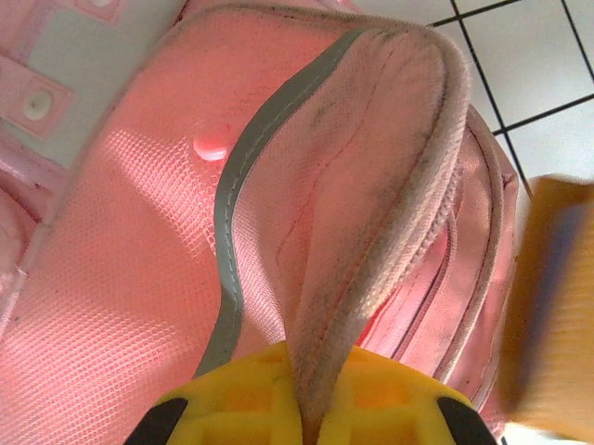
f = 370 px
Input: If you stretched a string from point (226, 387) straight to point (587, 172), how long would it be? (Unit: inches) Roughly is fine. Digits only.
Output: 14
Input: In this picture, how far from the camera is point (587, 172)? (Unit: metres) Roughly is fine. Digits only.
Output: 0.31
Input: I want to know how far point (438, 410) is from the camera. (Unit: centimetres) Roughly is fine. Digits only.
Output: 6
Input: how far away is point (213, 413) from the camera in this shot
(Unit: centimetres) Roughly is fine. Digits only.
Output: 6
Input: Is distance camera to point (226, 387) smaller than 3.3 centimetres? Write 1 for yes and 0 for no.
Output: 0
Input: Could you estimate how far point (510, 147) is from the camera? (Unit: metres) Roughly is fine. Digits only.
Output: 0.30
